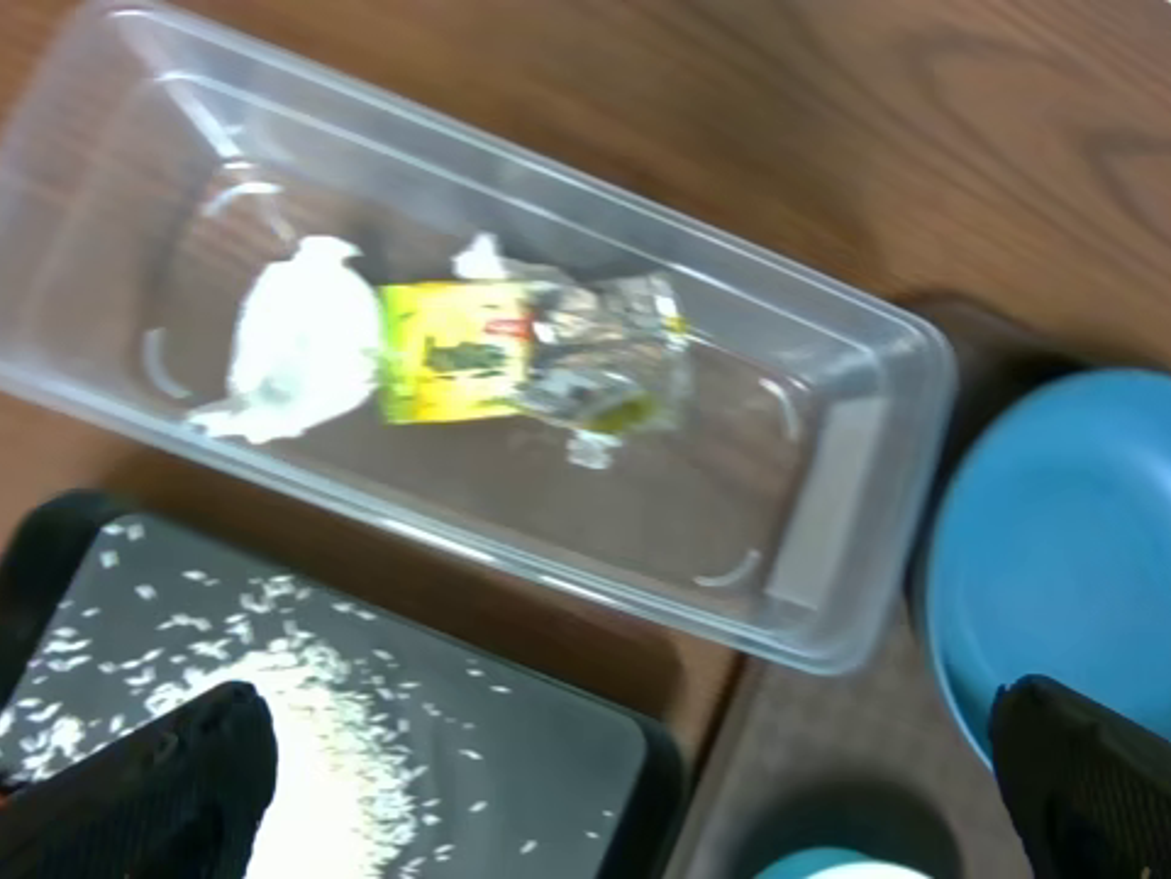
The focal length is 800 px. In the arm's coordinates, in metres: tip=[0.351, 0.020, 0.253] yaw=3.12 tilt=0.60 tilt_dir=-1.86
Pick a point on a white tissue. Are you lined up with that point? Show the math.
White tissue: at (311, 325)
Where the gripper would land if it went straight down: (517, 583)
Gap right in the picture ≈ -0.085 m
Gap up in the picture ≈ 0.101 m
Picture right, in the arm's axes = (cos(yaw), sin(yaw)) = (cos(3.12), sin(3.12)) = (-1.000, 0.022)
Picture up, in the arm's axes = (-sin(yaw), cos(yaw)) = (-0.022, -1.000)
Move = gap right × picture right + gap up × picture up = -0.085 × (-1.000, 0.022) + 0.101 × (-0.022, -1.000) = (0.083, -0.103) m
Goal = tip + move = (0.351, 0.020) + (0.083, -0.103) = (0.434, -0.083) m
Distance to move = √(0.083² + (-0.103)²) = 0.132 m
Lined up (within 0.02 m)? 0.132 ≥ 0.02, so no
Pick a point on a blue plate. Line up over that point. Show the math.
Blue plate: at (1128, 572)
Where the gripper would land if it went straight down: (517, 583)
Gap right in the picture ≈ 0.303 m
Gap up in the picture ≈ 0.006 m
Picture right, in the arm's axes = (cos(yaw), sin(yaw)) = (cos(3.12), sin(3.12)) = (-1.000, 0.022)
Picture up, in the arm's axes = (-sin(yaw), cos(yaw)) = (-0.022, -1.000)
Move = gap right × picture right + gap up × picture up = 0.303 × (-1.000, 0.022) + 0.006 × (-0.022, -1.000) = (-0.303, 0.001) m
Goal = tip + move = (0.351, 0.020) + (-0.303, 0.001) = (0.048, 0.021) m
Distance to move = √((-0.303)² + 0.001²) = 0.303 m
Lined up already (within 0.02 m)? 0.303 ≥ 0.02, so no
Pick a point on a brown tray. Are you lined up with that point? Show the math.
Brown tray: at (847, 767)
Where the gripper would land if it went straight down: (517, 583)
Gap right in the picture ≈ 0.154 m
Gap up in the picture ≈ -0.085 m
Picture right, in the arm's axes = (cos(yaw), sin(yaw)) = (cos(3.12), sin(3.12)) = (-1.000, 0.022)
Picture up, in the arm's axes = (-sin(yaw), cos(yaw)) = (-0.022, -1.000)
Move = gap right × picture right + gap up × picture up = 0.154 × (-1.000, 0.022) + (-0.085) × (-0.022, -1.000) = (-0.152, 0.088) m
Goal = tip + move = (0.351, 0.020) + (-0.152, 0.088) = (0.199, 0.108) m
Distance to move = √((-0.152)² + 0.088²) = 0.176 m
Lined up (within 0.02 m)? 0.176 ≥ 0.02, so no
